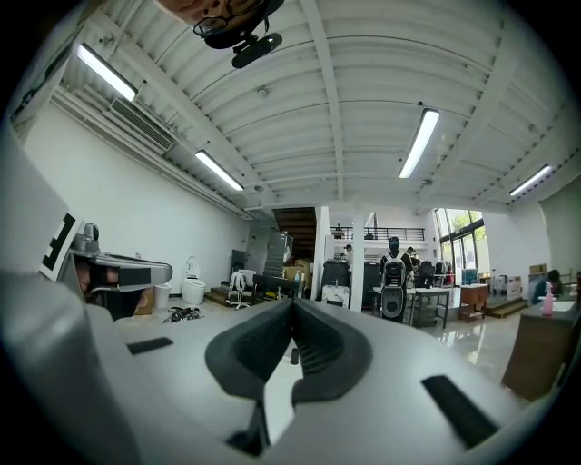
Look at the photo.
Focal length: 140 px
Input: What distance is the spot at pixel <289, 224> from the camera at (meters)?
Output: 4.39
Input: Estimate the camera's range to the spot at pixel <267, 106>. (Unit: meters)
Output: 1.36
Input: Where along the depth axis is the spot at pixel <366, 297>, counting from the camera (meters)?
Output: 2.61
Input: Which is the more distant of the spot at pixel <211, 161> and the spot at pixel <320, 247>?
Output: spot at pixel <320, 247>
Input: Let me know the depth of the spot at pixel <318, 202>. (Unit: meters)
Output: 3.30
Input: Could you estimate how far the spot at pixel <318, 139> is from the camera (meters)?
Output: 1.82
